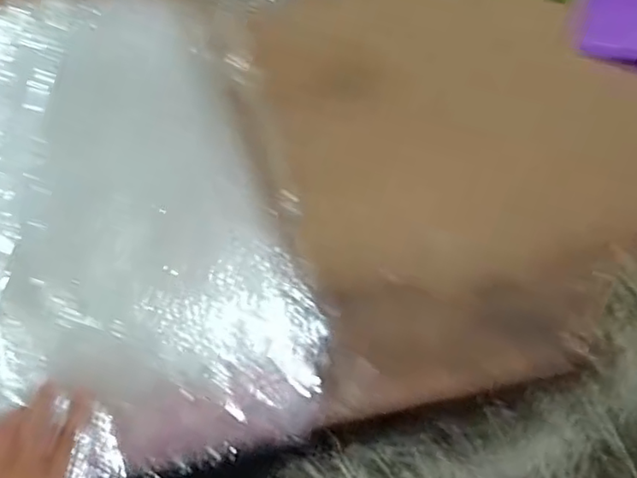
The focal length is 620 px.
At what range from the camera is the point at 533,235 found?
0.573m

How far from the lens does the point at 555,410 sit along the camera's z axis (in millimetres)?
532

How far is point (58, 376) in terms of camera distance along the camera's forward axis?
1.430ft

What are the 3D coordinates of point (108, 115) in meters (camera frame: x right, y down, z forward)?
(-0.179, -0.105, 0.497)

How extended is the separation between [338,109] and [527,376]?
0.266 metres

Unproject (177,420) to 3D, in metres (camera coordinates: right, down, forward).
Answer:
(-0.104, 0.132, 0.444)

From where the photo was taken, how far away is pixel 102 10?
0.522m

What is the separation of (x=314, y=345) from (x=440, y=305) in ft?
0.399

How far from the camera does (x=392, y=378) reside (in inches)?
20.22

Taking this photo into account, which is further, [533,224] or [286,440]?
[533,224]

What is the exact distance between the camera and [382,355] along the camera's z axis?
0.516 meters

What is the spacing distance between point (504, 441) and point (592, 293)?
0.139 m

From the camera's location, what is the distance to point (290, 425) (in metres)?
0.456

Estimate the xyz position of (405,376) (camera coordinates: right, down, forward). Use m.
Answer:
(0.062, 0.107, 0.518)

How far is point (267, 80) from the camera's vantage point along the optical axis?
0.561 metres

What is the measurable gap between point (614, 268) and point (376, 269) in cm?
19.2

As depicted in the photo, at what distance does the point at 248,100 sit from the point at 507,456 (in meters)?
0.351

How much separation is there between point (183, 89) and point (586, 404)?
0.402 metres

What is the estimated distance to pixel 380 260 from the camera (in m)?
0.533

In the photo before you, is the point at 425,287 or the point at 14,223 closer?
the point at 14,223
